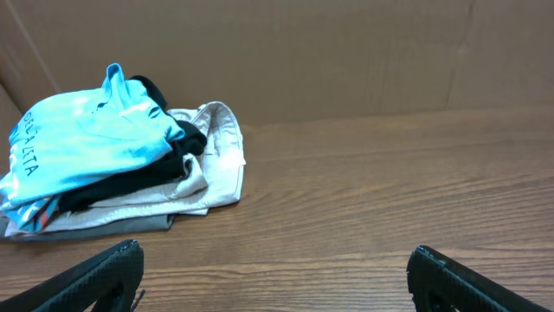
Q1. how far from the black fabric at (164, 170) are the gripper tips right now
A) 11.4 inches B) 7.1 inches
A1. A

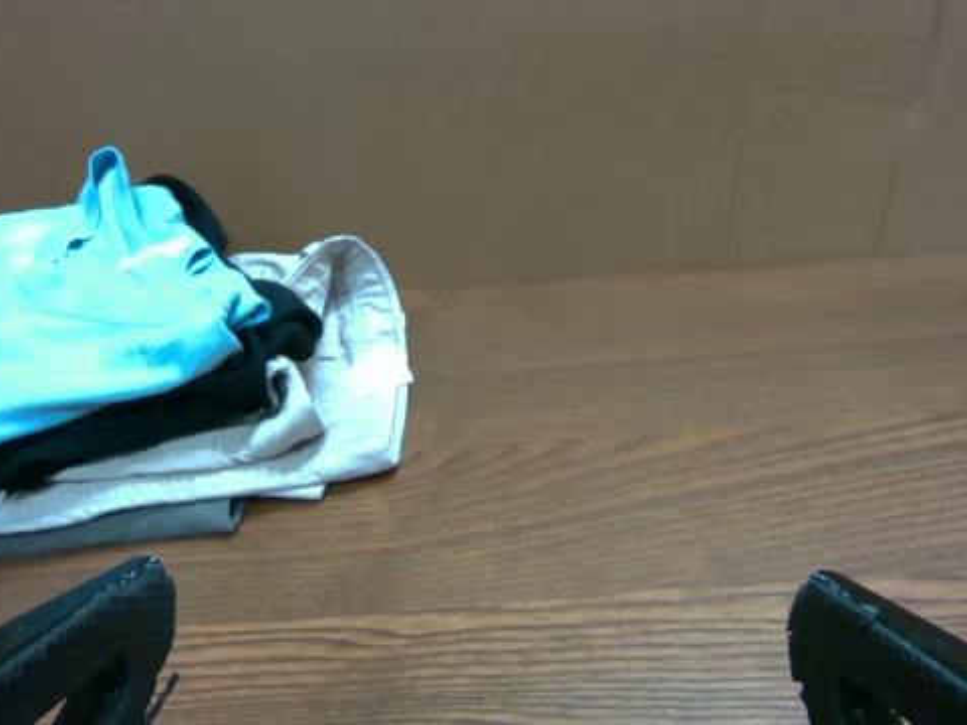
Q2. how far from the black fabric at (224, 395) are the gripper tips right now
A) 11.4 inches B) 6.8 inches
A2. A

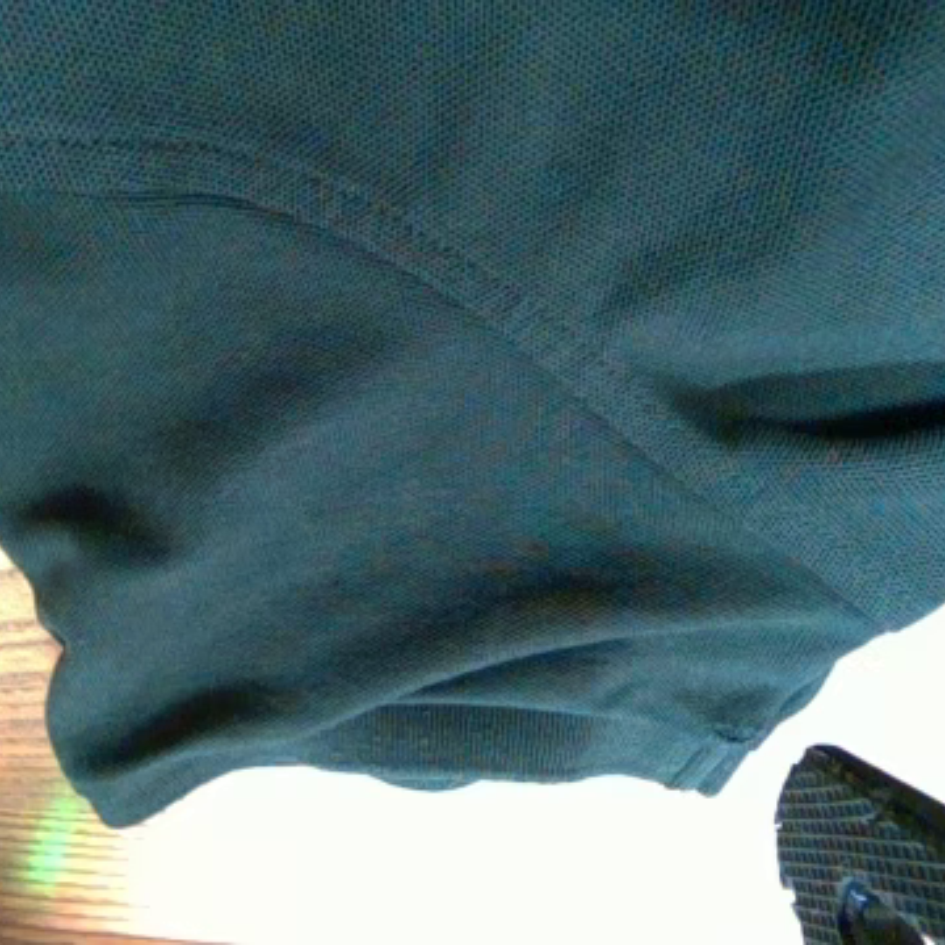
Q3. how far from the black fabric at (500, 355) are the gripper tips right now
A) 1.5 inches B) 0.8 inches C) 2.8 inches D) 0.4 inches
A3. C

